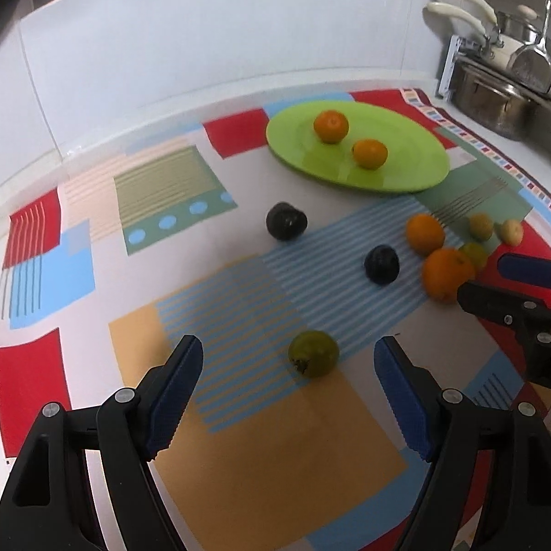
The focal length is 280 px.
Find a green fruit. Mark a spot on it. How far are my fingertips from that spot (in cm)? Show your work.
Where the fingertips would meet: pixel (287, 339), depth ≈ 13.1 cm
Green fruit: pixel (313, 351), depth ≈ 14.5 cm
Forward = object depth − fingertip depth = 14.5 − 13.1 = 1.4 cm
Right of the fingertips ≈ 1.3 cm
Down from the fingertips ≈ 1.1 cm
Straight-line distance = √(forward² + right² + down²) = √(1.4² + 1.3² + 1.1²) = 2.2 cm
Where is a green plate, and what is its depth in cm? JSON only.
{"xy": [417, 165], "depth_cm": 27.9}
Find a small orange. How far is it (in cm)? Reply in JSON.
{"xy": [448, 268], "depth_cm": 16.8}
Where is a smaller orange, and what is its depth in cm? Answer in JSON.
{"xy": [331, 125], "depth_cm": 28.4}
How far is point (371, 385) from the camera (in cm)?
15.3
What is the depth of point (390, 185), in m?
0.239
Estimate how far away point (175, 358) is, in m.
0.093
